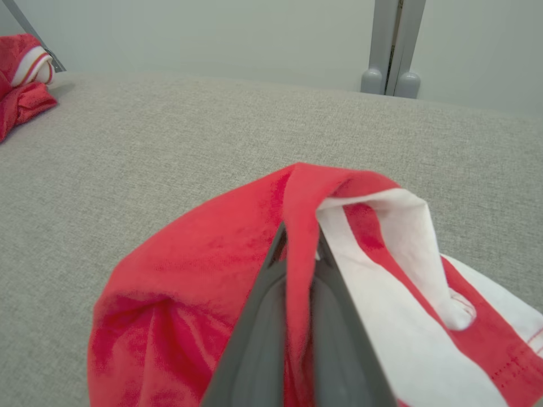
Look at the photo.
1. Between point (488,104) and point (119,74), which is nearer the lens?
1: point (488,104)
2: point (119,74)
2
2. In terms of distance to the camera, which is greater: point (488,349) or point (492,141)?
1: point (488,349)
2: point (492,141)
2
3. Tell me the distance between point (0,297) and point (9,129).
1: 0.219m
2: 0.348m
1
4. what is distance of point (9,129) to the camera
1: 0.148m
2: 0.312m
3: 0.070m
2
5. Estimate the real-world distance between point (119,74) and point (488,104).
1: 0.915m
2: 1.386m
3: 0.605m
3
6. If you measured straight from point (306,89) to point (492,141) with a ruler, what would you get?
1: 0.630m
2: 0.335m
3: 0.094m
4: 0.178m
4
